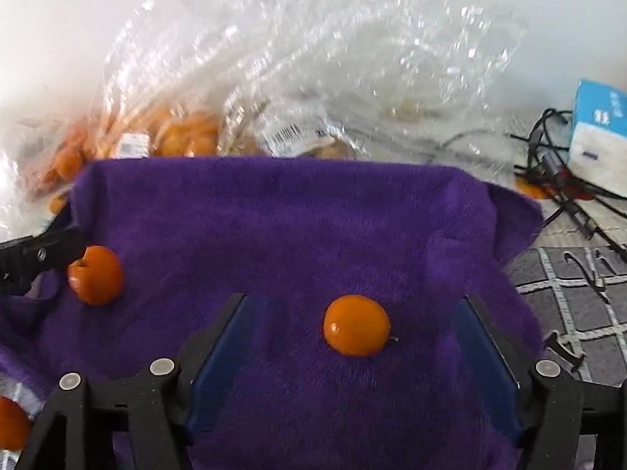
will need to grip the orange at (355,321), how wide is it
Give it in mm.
around 33 mm

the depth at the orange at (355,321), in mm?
around 158 mm

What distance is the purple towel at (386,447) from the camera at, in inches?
around 5.2 in

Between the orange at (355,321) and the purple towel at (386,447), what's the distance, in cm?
around 6.5 cm

